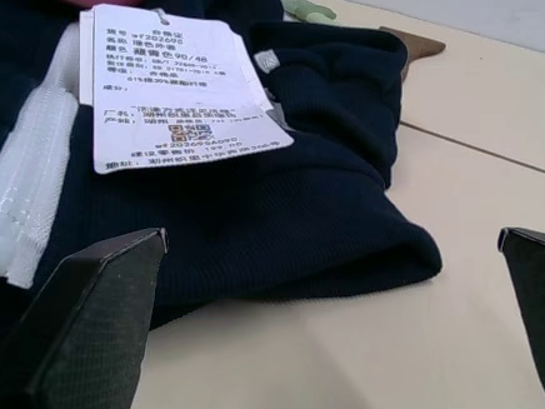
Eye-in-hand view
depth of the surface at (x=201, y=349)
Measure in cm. Approx. 14.3 cm
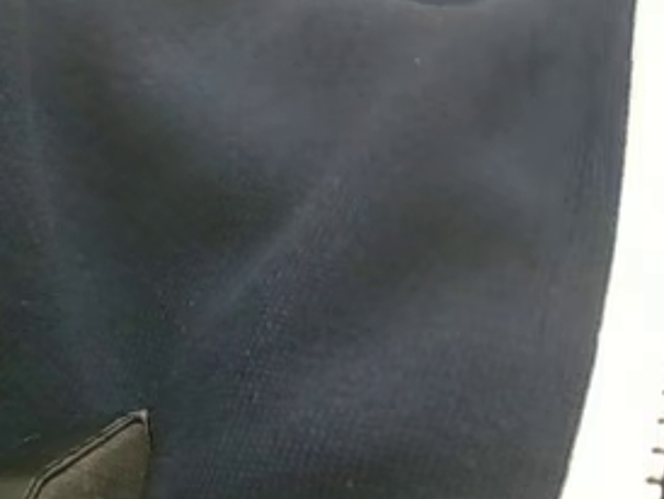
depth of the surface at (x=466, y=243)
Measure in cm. Approx. 11.2 cm
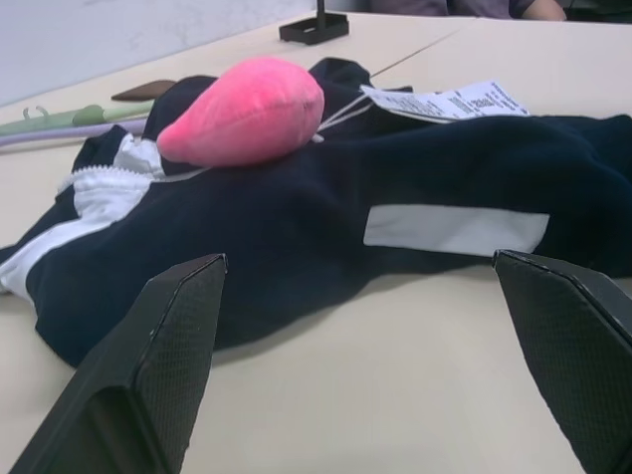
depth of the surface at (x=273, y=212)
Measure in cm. Approx. 18.7 cm
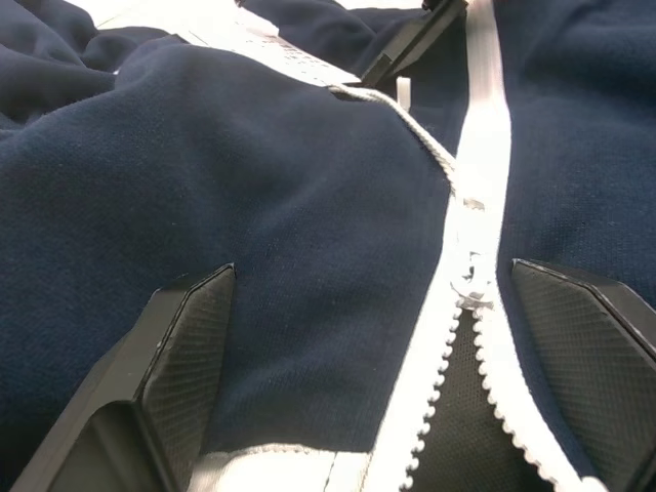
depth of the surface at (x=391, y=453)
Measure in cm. Approx. 7.9 cm
